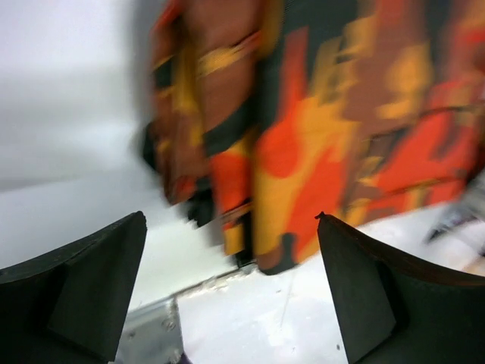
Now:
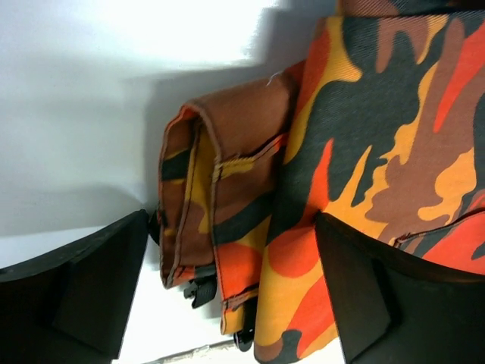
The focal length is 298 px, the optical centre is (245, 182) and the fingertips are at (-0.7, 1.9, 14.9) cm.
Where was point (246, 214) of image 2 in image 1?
[234, 117]
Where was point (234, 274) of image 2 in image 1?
[230, 186]
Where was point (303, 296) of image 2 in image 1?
[293, 197]
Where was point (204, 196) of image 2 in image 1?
[194, 103]
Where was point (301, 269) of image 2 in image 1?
[290, 168]
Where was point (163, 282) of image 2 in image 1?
[168, 199]
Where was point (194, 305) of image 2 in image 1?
[196, 226]
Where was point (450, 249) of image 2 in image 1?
[419, 148]
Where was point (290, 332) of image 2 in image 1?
[286, 235]
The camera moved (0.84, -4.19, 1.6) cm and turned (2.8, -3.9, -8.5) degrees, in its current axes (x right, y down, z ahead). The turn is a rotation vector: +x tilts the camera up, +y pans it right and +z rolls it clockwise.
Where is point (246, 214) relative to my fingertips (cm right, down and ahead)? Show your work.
Match in image 1: (234, 117)
Lens distortion: small
Corrected for the turn = (234, 117) rotated by (-2.8, 3.9, 8.5) degrees = (263, 133)
Disparity in y = 133 - 214 = -81 px
Pixels from centre = 133 - 182 = -49 px
Depth = (focal length * move down - pixels from centre * move ahead) / disparity = (298 * (-4.19) - (-49) * 1.6) / (-81) = (-1248.62 - (-78.4)) / (-81) = -1170.22 / (-81) = 14.4 cm
Right of the camera = (x - centre x) * depth / focal length = (246 - 245) * 14.4 / 298 = 0.0 cm
Down from the camera = (y - centre y) * depth / focal length = (214 - 182) * 14.4 / 298 = 1.5 cm
From the fingertips = (right, down, depth) - fingertips = (0.0, 1.5, 14.4) - (-0.7, 1.9, 14.9) = (0.7, -0.4, -0.5) cm
Between the fingers? yes
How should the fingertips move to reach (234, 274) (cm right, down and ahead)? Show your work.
Match in image 1: (230, 186)
Lens distortion: small
Corrected for the turn = (230, 186) rotated by (-2.8, 3.9, 8.5) degrees = (249, 200)
Disparity in y = 200 - 274 = -74 px
Pixels from centre = 200 - 182 = 18 px
Depth = (focal length * move down - pixels from centre * move ahead) / disparity = (298 * (-4.19) - 18 * 1.6) / (-74) = (-1248.62 - 28.8) / (-74) = -1277.42 / (-74) = 17.3 cm
Right of the camera = (x - centre x) * depth / focal length = (234 - 245) * 17.3 / 298 = -0.6 cm
Down from the camera = (y - centre y) * depth / focal length = (274 - 182) * 17.3 / 298 = 5.3 cm
From the fingertips = (right, down, depth) - fingertips = (-0.6, 5.3, 17.3) - (-0.7, 1.9, 14.9) = (0.1, 3.4, 2.4) cm
Between the fingers? no
